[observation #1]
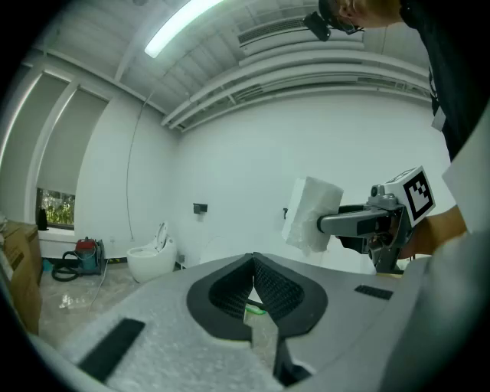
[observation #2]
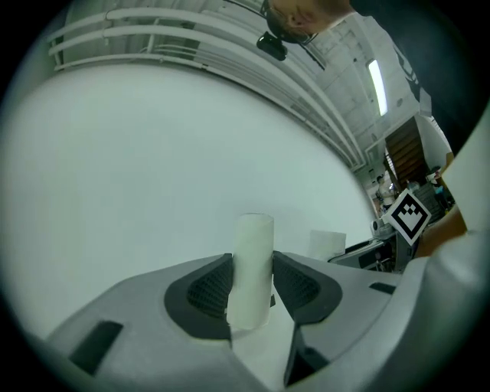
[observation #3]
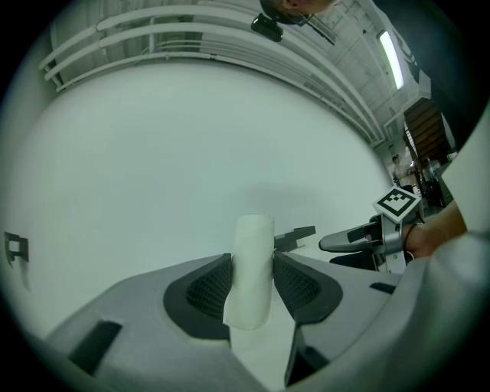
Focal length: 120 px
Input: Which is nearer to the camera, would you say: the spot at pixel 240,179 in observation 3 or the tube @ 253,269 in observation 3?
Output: Of the tube @ 253,269 in observation 3 and the spot at pixel 240,179 in observation 3, the one nearer the lens is the tube @ 253,269 in observation 3.
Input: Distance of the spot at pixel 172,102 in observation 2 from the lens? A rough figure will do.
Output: From the lens, the spot at pixel 172,102 in observation 2 is about 0.4 m away.
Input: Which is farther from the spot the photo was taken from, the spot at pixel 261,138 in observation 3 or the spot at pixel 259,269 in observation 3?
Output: Between the spot at pixel 261,138 in observation 3 and the spot at pixel 259,269 in observation 3, the one lying at greater depth is the spot at pixel 261,138 in observation 3.
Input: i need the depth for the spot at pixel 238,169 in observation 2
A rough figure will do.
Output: From the lens, the spot at pixel 238,169 in observation 2 is about 0.4 m away.
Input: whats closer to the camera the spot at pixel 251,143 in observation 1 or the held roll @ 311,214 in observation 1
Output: The nearer to the camera, of the spot at pixel 251,143 in observation 1 and the held roll @ 311,214 in observation 1, is the held roll @ 311,214 in observation 1.
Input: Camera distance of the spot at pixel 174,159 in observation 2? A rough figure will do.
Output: Seen from the camera, the spot at pixel 174,159 in observation 2 lies at a depth of 0.3 m.
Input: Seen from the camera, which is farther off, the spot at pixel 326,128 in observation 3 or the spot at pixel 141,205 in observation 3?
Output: Comparing how far the spot at pixel 326,128 in observation 3 and the spot at pixel 141,205 in observation 3 are from the camera, the farther is the spot at pixel 326,128 in observation 3.
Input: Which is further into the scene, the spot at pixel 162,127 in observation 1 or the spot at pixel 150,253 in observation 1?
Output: Of the spot at pixel 162,127 in observation 1 and the spot at pixel 150,253 in observation 1, the one farther from the camera is the spot at pixel 162,127 in observation 1.
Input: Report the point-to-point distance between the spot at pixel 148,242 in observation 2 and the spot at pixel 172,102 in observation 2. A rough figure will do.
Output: The 3D distance between the spot at pixel 148,242 in observation 2 and the spot at pixel 172,102 in observation 2 comes to 0.6 m.
